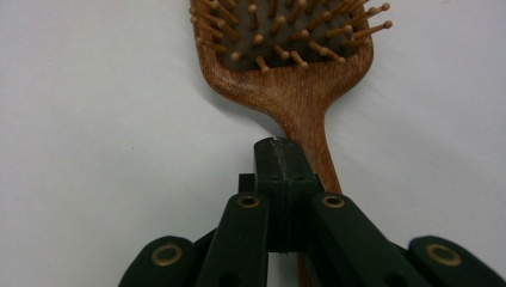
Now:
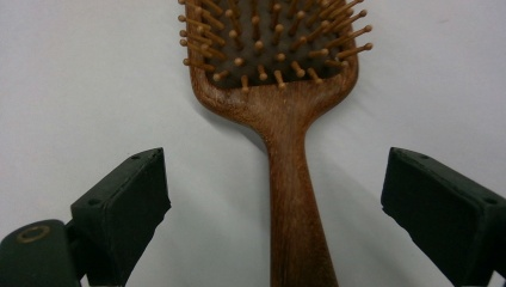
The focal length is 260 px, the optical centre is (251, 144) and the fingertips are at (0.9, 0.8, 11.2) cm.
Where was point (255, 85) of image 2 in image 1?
[271, 67]
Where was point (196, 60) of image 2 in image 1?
[207, 39]
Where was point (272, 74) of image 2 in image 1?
[290, 54]
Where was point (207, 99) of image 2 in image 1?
[219, 83]
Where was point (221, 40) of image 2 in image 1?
[234, 18]
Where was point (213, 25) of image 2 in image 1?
[225, 2]
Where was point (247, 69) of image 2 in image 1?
[261, 50]
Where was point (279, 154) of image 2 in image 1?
[300, 138]
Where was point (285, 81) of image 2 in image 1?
[305, 61]
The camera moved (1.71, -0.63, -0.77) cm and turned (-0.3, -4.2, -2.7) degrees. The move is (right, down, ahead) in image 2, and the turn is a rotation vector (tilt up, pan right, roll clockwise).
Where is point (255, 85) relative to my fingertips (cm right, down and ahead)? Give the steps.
In image 1: (271, 67)
Lens distortion: small
With the camera's turn undone = (271, 67) rotated by (0.3, 4.2, 2.7) degrees = (294, 66)
Disparity in x = 294 - 255 = 39 px
Pixels from centre = 294 - 251 = 43 px
Depth = (focal length · move right - pixels from centre · move ahead) / disparity = (260 · 1.71 - 43 · (-0.77)) / 39 = (444.6 - (-33.11)) / 39 = 477.71 / 39 = 12.2 cm
Right of the camera = (x - centre x) · depth / focal length = (255 - 251) · 12.2 / 260 = 0.2 cm
Down from the camera = (y - centre y) · depth / focal length = (85 - 144) · 12.2 / 260 = -2.8 cm
Offset = (right, down, depth) - fingertips = (0.2, -2.8, 12.2) - (0.9, 0.8, 11.2) = (-0.7, -3.6, 1.0) cm
Between the fingers? no
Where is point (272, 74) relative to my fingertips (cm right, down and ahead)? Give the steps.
In image 1: (290, 54)
Lens distortion: small
With the camera's turn undone = (290, 54) rotated by (0.3, 4.2, 2.7) degrees = (314, 54)
Disparity in x = 314 - 272 = 42 px
Pixels from centre = 314 - 251 = 63 px
Depth = (focal length · move right - pixels from centre · move ahead) / disparity = (260 · 1.71 - 63 · (-0.77)) / 42 = (444.6 - (-48.51)) / 42 = 493.11 / 42 = 11.7 cm
Right of the camera = (x - centre x) · depth / focal length = (272 - 251) · 11.7 / 260 = 0.9 cm
Down from the camera = (y - centre y) · depth / focal length = (74 - 144) · 11.7 / 260 = -3.1 cm
Offset = (right, down, depth) - fingertips = (0.9, -3.1, 11.7) - (0.9, 0.8, 11.2) = (0.0, -3.9, 0.5) cm
Between the fingers? no
